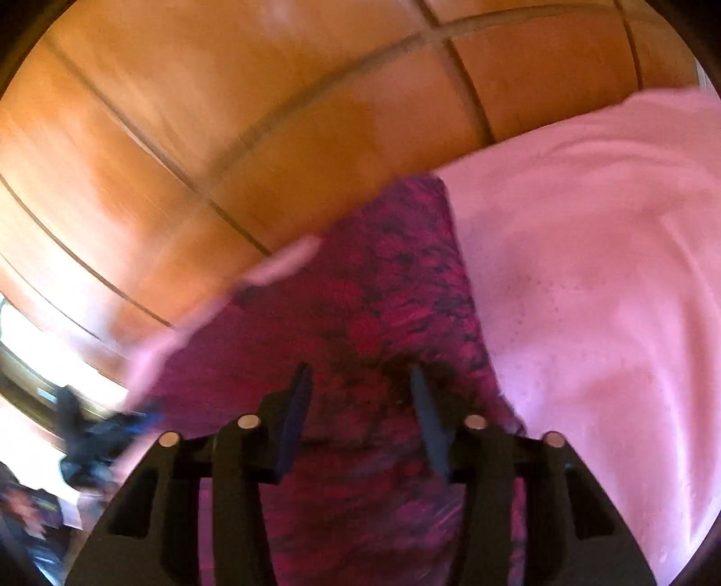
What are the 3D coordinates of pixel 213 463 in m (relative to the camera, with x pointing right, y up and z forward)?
(-0.039, -0.043, 0.057)

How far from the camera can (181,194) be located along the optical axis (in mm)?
336

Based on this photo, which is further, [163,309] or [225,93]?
[163,309]

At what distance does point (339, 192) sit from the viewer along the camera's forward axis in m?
0.38

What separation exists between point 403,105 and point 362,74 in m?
0.07

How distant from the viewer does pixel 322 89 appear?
10.39 inches

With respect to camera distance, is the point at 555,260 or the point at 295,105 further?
the point at 295,105

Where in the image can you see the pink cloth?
(586, 293)

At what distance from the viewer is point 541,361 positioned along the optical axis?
0.400 feet

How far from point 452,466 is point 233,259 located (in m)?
0.48

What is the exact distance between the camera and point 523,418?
11.4 centimetres

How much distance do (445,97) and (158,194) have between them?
431mm

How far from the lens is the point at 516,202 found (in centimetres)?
20.5

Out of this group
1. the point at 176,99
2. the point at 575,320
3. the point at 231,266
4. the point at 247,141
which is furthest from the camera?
the point at 231,266

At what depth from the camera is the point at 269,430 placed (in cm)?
7.5

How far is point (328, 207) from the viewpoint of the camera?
39.1 centimetres

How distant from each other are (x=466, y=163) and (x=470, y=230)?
12.6 cm

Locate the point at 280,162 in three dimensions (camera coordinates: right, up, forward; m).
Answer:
(-0.109, 0.192, 0.334)
